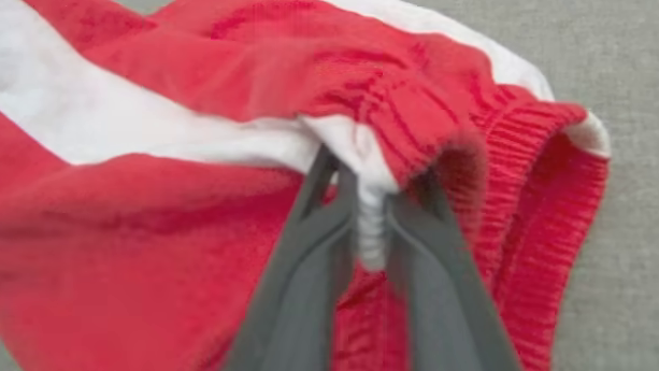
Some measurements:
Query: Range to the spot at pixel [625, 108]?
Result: I'd say 174 millimetres.
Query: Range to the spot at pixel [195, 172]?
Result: I'd say 146 millimetres.
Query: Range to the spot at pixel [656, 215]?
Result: I'd say 144 millimetres.
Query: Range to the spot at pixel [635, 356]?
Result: I'd say 124 millimetres.
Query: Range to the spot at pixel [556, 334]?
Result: I'd say 133 millimetres.
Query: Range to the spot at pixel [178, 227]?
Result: I'd say 152 millimetres.
